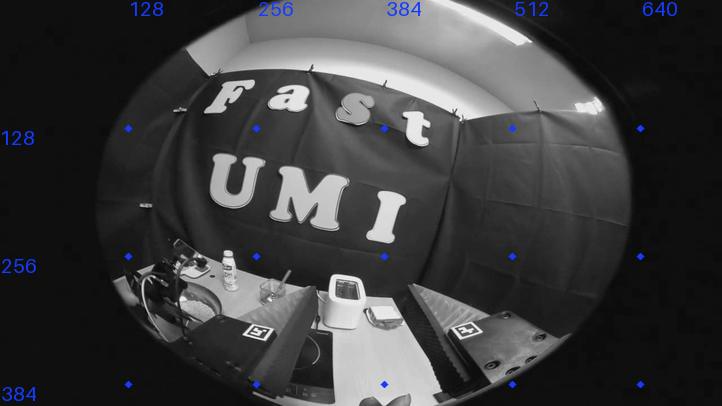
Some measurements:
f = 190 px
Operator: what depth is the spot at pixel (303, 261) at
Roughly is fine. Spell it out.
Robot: Nine hundred eight millimetres
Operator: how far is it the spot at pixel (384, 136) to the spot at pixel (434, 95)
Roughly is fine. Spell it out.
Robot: Eight hundred seventy-five millimetres
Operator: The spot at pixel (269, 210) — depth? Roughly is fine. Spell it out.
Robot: Eight hundred eighty-four millimetres
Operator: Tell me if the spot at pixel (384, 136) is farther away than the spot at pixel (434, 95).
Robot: No
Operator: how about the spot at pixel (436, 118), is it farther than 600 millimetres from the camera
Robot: Yes
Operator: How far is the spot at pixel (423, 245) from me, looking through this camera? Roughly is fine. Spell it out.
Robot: One thousand sixty-two millimetres
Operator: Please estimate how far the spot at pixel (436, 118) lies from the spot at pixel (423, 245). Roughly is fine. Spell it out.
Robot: One thousand thirty-eight millimetres
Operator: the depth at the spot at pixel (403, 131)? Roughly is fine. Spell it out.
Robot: One thousand thirty-nine millimetres
